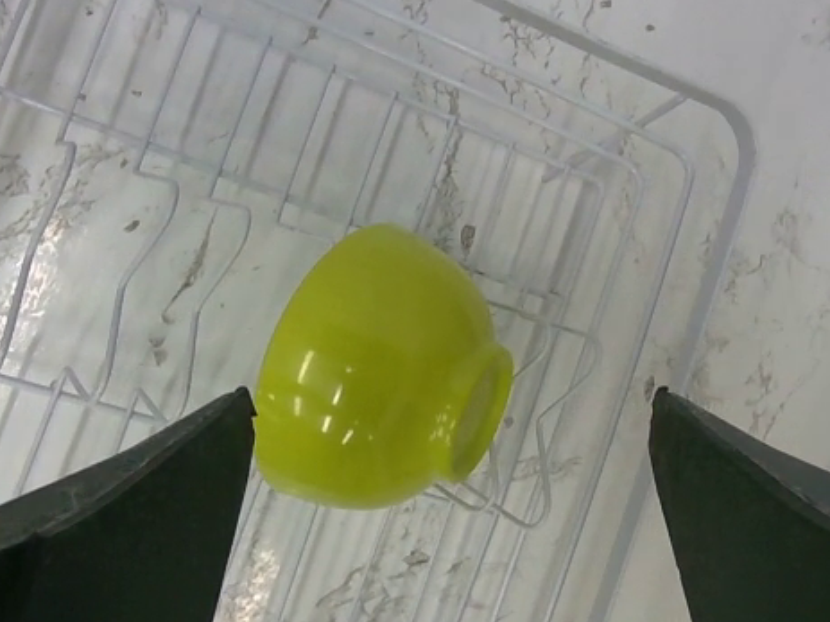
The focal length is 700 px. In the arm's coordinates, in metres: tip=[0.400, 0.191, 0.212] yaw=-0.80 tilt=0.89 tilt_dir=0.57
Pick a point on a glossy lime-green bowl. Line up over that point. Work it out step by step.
Glossy lime-green bowl: at (386, 373)
Where the gripper would land: (390, 378)
Offset right in the image ≈ -0.001 m
Offset up in the image ≈ 0.002 m
Image right, in the arm's axes = (cos(yaw), sin(yaw)) = (cos(-0.80), sin(-0.80)) = (0.697, -0.717)
Image up, in the arm's axes = (-sin(yaw), cos(yaw)) = (0.717, 0.697)
Move = offset right × image right + offset up × image up = -0.001 × (0.697, -0.717) + 0.002 × (0.717, 0.697) = (0.001, 0.002) m
Target = tip + move = (0.400, 0.191) + (0.001, 0.002) = (0.401, 0.193) m
Length of the move = √(0.001² + 0.002²) = 0.002 m
Lined up before the move (within 0.02 m)? 0.002 < 0.02, so yes
